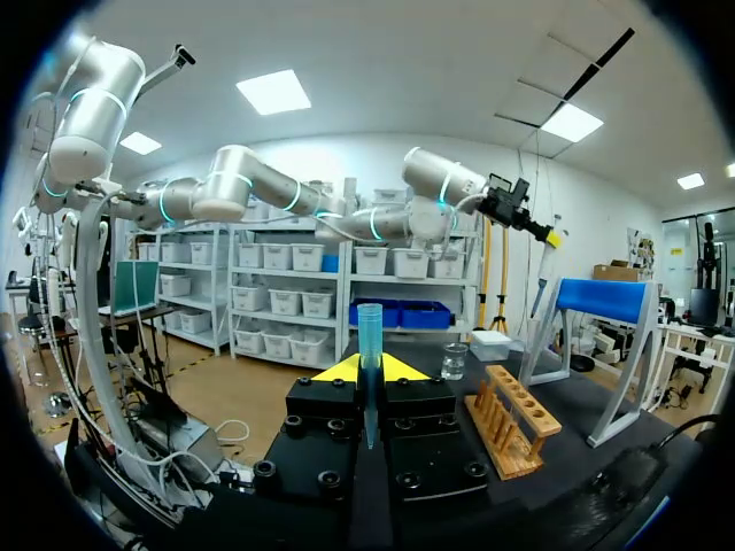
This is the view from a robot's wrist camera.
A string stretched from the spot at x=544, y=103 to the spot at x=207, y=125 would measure 3.7 metres.
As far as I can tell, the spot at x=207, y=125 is 2.1 metres from the camera.
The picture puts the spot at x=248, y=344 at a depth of 2.1 metres.
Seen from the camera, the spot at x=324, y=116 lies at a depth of 2.3 metres.
